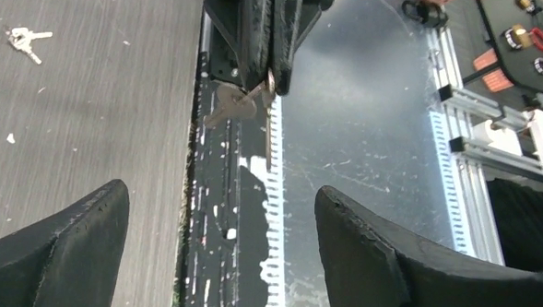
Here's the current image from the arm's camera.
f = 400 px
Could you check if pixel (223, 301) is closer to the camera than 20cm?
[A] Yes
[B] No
B
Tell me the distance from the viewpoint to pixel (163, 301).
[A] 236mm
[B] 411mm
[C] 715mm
B
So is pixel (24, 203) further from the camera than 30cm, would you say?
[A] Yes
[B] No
A
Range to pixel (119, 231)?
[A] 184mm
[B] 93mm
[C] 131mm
C
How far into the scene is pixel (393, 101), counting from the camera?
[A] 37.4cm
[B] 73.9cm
B
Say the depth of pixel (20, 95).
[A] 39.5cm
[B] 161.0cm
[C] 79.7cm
A
